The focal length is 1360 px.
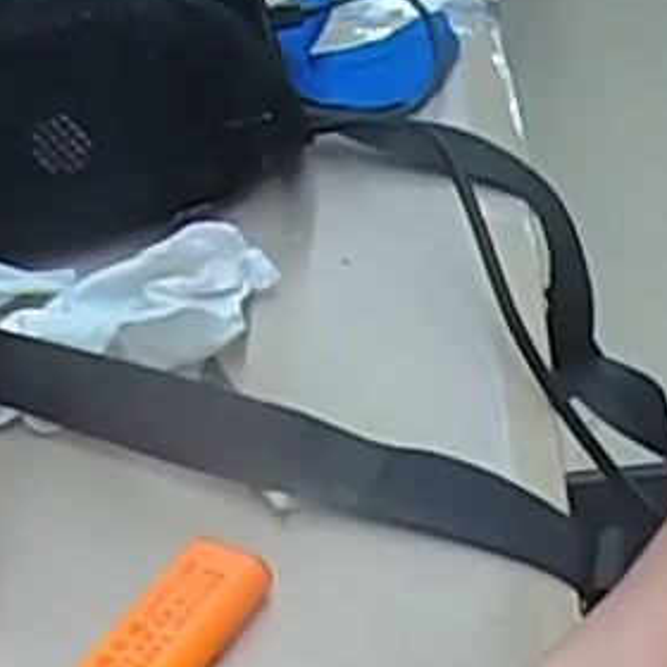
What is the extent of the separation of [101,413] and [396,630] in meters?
0.110

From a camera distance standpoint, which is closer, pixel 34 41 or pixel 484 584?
pixel 484 584

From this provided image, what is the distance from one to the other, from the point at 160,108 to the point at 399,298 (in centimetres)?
11.3

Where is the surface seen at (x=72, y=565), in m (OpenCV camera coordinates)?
(-0.070, 0.062, 0.363)

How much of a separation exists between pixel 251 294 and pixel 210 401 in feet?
0.239

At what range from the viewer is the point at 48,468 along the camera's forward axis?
0.396m

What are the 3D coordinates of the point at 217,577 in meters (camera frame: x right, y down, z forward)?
(-0.029, 0.060, 0.336)

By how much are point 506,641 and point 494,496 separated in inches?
1.91

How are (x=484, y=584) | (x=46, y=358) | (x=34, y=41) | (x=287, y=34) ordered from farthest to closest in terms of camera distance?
(x=287, y=34) → (x=34, y=41) → (x=46, y=358) → (x=484, y=584)

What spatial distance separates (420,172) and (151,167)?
0.110m

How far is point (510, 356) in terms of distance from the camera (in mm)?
434

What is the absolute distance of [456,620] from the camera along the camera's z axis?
0.342 meters

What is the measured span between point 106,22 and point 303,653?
0.781ft

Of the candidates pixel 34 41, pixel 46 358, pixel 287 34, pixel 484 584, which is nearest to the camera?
pixel 484 584

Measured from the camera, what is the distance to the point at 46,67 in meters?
0.471

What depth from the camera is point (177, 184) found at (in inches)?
19.76

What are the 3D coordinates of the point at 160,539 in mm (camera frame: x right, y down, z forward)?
(-47, 56, 370)

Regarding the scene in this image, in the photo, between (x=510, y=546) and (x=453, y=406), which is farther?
(x=453, y=406)

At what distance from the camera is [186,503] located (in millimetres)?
381

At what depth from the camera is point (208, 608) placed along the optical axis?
1.075 feet

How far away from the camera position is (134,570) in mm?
364

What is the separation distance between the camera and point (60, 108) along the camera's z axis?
1.566 ft
